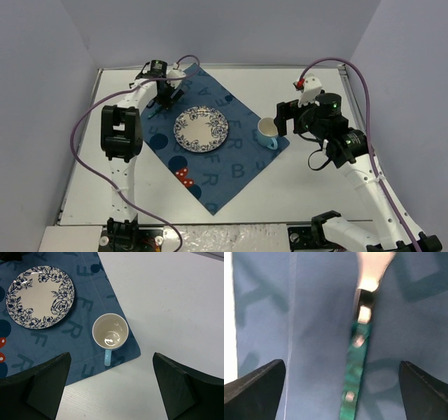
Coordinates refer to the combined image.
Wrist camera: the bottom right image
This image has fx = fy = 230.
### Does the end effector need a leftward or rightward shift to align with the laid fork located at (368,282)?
Right

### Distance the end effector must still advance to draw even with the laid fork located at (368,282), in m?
0.028 m

